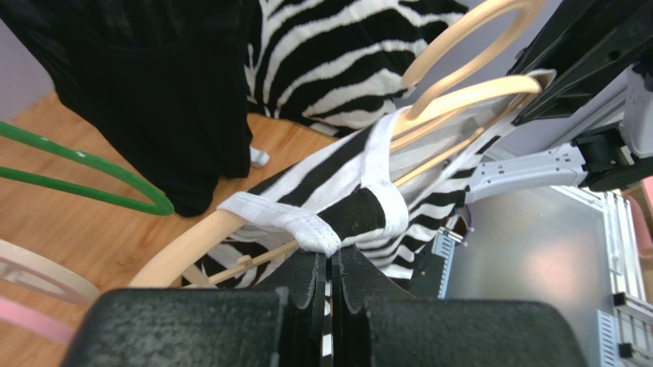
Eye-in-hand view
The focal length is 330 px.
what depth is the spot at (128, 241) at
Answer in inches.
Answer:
21.6 inches.
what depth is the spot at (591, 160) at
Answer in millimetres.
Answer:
523 millimetres.
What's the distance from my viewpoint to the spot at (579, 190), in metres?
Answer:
0.871 metres.
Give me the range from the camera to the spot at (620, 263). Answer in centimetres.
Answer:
77.3 centimetres.
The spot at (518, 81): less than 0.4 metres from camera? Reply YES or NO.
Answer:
YES.
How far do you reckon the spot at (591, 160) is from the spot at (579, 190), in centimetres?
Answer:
42.9 centimetres.
